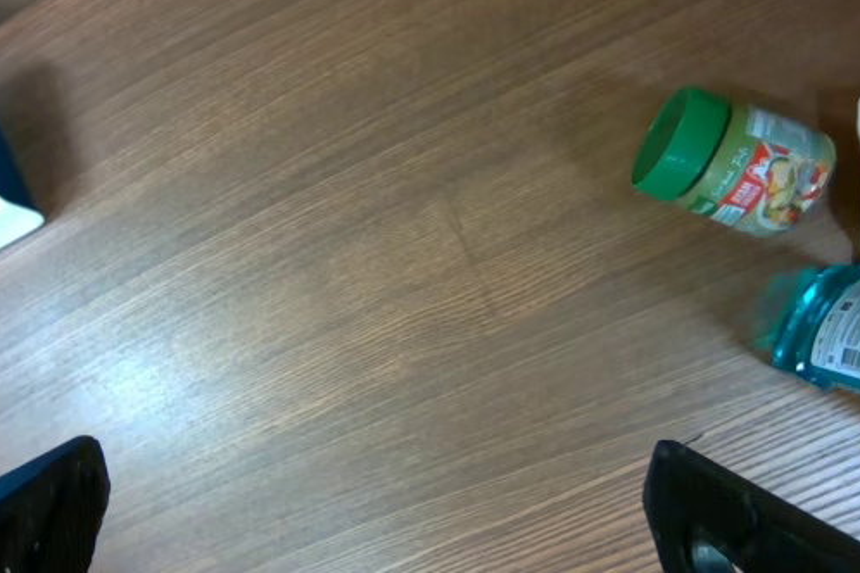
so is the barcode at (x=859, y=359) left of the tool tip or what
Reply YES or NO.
NO
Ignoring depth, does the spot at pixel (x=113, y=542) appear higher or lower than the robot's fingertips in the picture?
lower
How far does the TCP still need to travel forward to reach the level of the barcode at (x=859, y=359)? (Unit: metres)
0.170 metres
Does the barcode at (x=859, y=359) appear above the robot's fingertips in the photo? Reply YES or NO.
YES
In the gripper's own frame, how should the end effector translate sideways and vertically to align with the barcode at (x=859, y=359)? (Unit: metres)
0.249 metres right, 0.095 metres down
